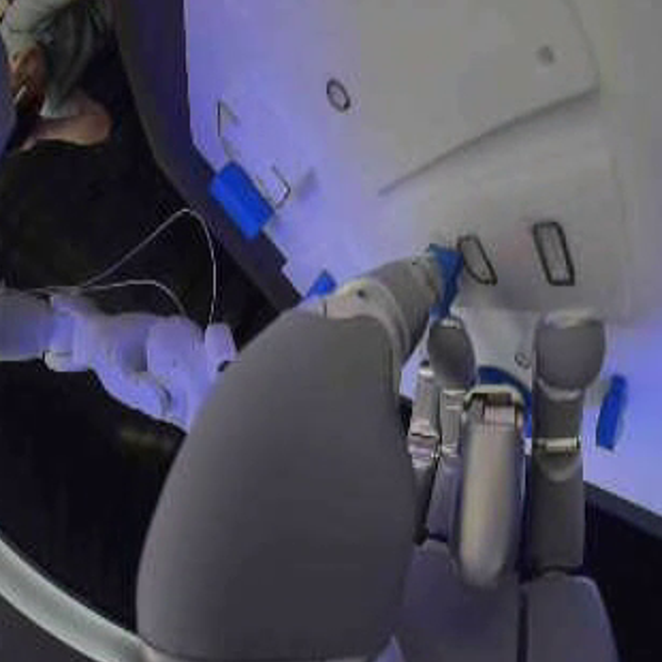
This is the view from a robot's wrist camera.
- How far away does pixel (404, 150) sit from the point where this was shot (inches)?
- Its depth is about 4.3 inches.
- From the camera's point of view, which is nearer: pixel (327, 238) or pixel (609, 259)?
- Closer: pixel (609, 259)
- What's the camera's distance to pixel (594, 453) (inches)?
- It's about 5.5 inches away.
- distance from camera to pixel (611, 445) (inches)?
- Around 3.4 inches.
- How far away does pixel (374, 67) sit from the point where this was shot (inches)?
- About 3.6 inches from the camera.
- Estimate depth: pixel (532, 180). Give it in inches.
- About 3.1 inches from the camera.
